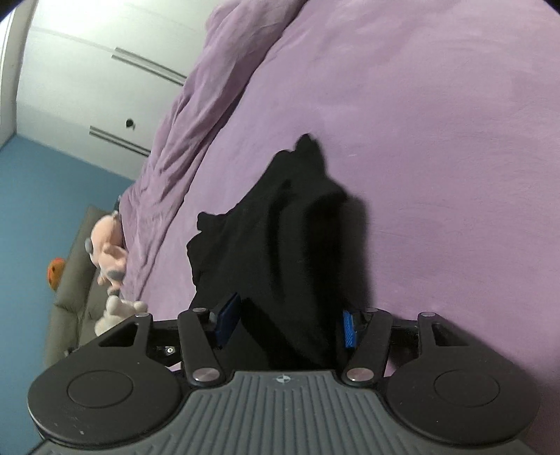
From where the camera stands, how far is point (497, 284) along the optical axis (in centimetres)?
6.8

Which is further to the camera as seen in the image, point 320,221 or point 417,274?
point 320,221

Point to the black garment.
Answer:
(280, 238)

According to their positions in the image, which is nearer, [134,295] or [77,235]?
[134,295]

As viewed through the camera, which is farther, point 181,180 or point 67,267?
point 67,267

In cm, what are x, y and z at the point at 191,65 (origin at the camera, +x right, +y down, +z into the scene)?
(-68.3, -128.4, 154.2)

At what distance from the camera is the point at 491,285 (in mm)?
71

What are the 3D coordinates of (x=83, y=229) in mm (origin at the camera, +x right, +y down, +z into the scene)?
(-1505, -61, 1540)

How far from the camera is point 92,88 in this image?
4.739 ft

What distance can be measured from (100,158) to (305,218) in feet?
9.00

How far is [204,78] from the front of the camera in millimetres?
565

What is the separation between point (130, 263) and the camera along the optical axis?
1.02m

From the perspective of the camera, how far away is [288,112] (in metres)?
0.26

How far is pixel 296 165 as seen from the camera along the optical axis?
0.19 m

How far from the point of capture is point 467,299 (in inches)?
3.05

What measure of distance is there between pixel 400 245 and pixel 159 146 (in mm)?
979

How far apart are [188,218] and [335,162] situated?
1.518 feet

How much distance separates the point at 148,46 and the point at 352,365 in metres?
2.16
